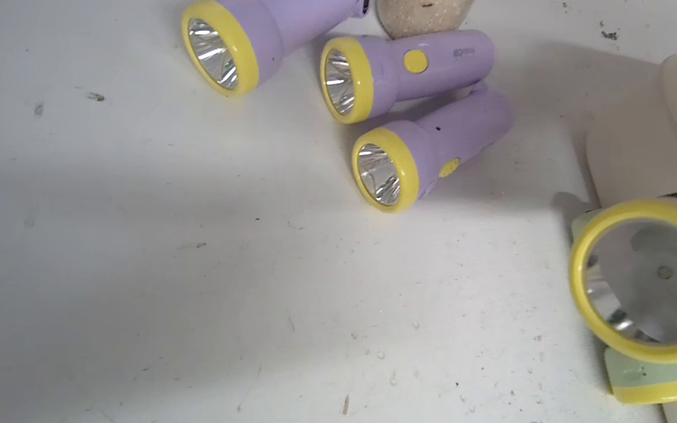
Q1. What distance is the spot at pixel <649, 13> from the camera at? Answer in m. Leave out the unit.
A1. 0.431

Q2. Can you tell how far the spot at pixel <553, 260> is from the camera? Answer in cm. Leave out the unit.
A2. 26.8

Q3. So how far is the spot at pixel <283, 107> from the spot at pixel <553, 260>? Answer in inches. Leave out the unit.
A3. 8.3

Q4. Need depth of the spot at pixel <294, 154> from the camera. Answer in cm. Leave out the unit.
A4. 23.5

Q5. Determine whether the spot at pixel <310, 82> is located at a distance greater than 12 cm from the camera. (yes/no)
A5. Yes

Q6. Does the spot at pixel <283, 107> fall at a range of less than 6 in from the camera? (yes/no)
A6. No

